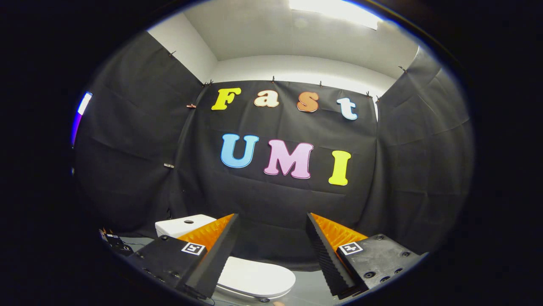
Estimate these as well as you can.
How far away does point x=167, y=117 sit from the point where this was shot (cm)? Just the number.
96

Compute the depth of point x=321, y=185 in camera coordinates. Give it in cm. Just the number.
95

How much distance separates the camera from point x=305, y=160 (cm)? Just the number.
100

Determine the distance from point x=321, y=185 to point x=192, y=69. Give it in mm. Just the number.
2191

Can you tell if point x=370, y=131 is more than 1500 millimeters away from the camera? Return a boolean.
False

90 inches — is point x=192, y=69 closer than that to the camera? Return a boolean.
True

